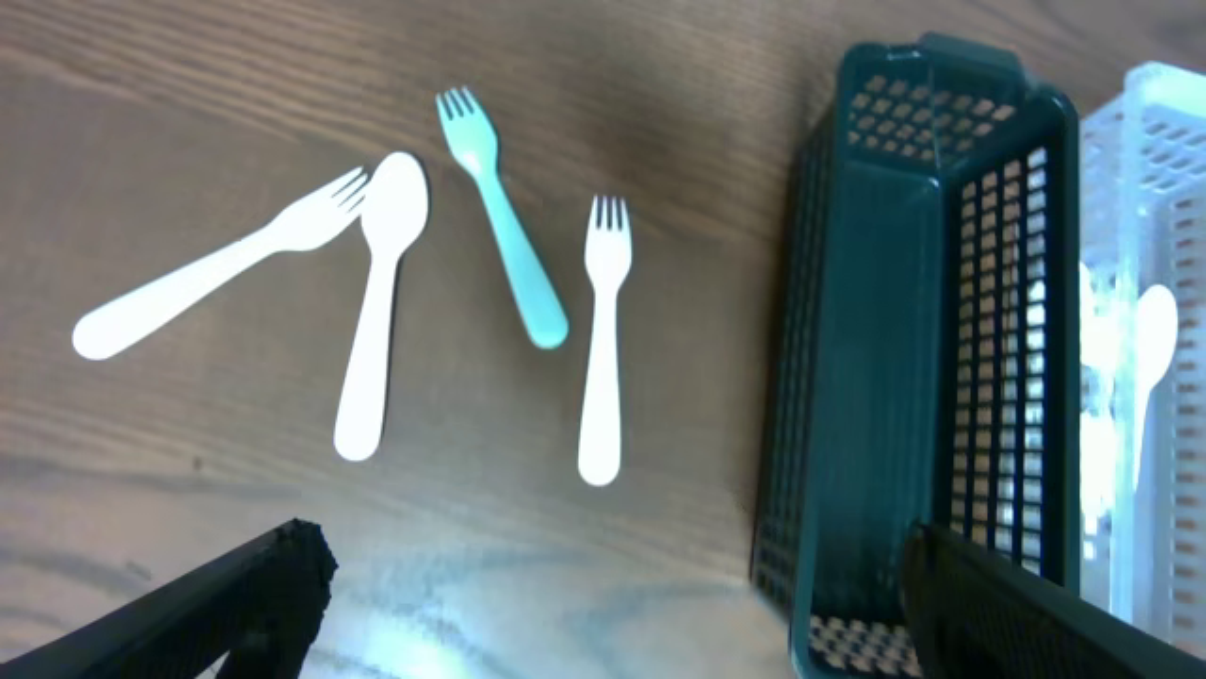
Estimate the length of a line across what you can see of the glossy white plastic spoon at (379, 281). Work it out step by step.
True size ≈ 16.4 cm
Opposite edges: (343, 456), (406, 155)
Size in pixels = √((406 - 343)² + (456 - 155)²) = 308 px
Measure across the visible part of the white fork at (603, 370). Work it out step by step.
True size ≈ 16.0 cm
Opposite edges: (600, 485), (609, 199)
Size in pixels = √((609 - 600)² + (485 - 199)²) = 286 px
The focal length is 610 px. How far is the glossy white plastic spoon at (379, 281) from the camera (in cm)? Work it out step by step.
Depth = focal length · true size / size in pixels = 610 · 16.4 / 308 = 32.5 cm
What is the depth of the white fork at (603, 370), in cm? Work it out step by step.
Depth = focal length · true size / size in pixels = 610 · 16.0 / 286 = 34.1 cm
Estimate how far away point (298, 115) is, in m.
0.34
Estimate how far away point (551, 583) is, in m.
0.31
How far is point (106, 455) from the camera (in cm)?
29.5
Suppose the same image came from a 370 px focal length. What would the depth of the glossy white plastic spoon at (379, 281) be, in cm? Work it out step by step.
Depth = focal length · true size / size in pixels = 370 · 16.4 / 308 = 19.7 cm
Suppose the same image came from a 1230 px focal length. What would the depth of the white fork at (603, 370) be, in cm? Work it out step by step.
Depth = focal length · true size / size in pixels = 1230 · 16.0 / 286 = 68.8 cm
